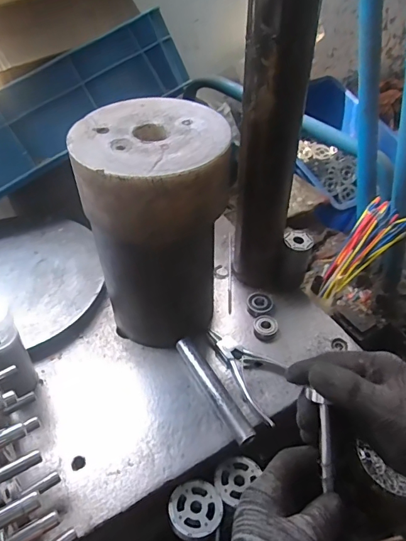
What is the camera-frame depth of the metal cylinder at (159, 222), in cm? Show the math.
Opposite edges: (133, 99), (196, 334)
Actual size parallel to the image plane ≈ 27.0 cm
Size in the image = √((196 − 133)² + (334 − 99)²) = 243 px
Focal length ≈ 430 px
Depth = focal length × actual size / size in the image = 430 × 27.0 / 243 = 47.8 cm
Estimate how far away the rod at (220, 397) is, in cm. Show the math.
Opposite edges: (178, 340), (248, 441)
Actual size parallel to the image plane ≈ 13.7 cm
Size in the image = √((248 − 178)² + (441 − 340)²) = 123 px
Depth = focal length × actual size / size in the image = 430 × 13.7 / 123 = 47.9 cm
